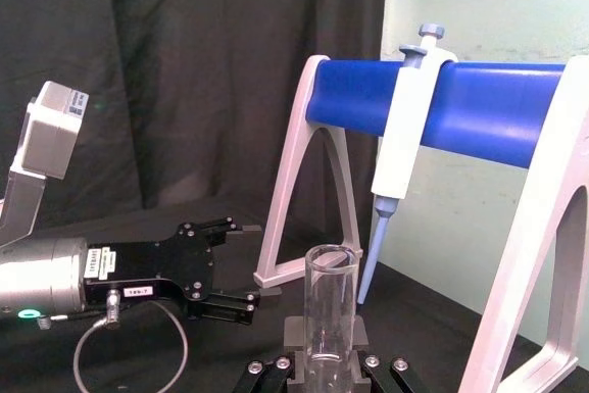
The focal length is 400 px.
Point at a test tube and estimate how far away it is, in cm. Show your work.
Location: (327, 382)
Edge pixels: (304, 327), (352, 328)
Apparent size = √((352 − 304)² + (328 − 327)²) = 48 px
Physical size ≈ 1.6 cm
Depth = focal length × physical size / apparent size = 400 × 1.6 / 48 = 13.3 cm
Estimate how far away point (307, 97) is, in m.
0.462
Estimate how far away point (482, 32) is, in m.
0.680
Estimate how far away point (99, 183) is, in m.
0.677
